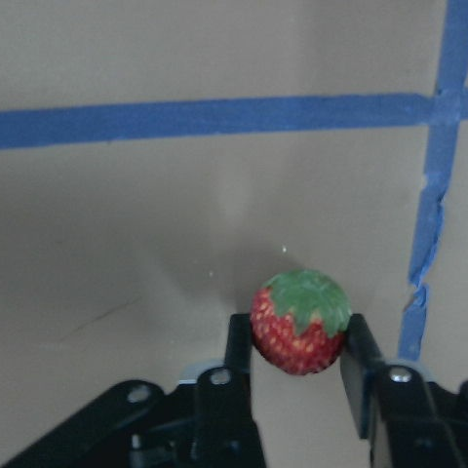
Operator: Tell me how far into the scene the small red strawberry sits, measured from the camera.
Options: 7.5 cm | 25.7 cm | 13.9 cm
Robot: 13.9 cm
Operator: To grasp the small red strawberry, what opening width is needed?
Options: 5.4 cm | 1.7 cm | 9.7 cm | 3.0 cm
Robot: 3.0 cm
